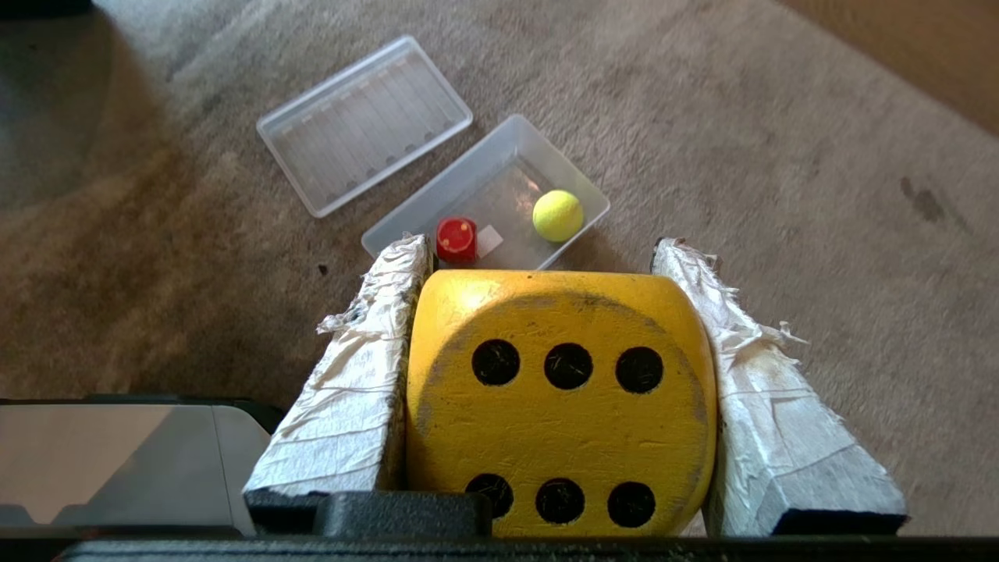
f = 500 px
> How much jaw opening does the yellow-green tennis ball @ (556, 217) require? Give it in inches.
About 2.6 inches.
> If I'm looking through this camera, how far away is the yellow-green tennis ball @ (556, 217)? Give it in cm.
Estimated at 64.4 centimeters.
